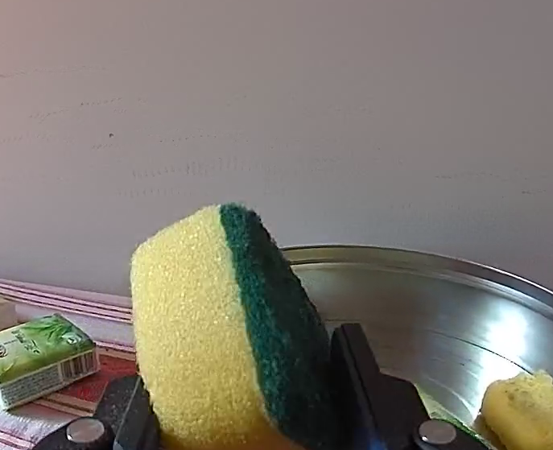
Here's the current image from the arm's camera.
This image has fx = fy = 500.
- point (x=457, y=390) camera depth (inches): 13.1
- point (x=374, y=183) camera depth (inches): 17.8
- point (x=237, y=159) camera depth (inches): 17.7
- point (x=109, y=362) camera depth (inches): 13.2
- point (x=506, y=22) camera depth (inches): 15.8
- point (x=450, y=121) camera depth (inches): 17.1
